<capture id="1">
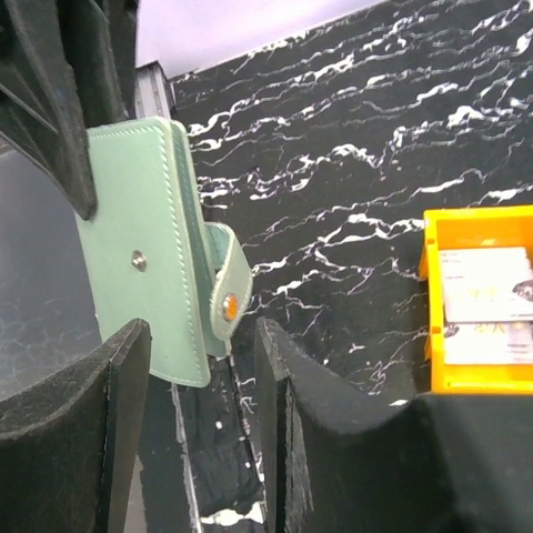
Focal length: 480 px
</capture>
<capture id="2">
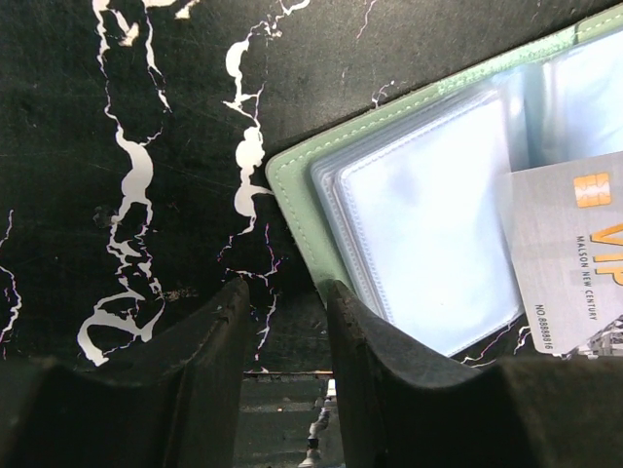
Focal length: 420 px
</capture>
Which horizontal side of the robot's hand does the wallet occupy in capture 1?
Left
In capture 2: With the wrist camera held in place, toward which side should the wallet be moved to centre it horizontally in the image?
Left
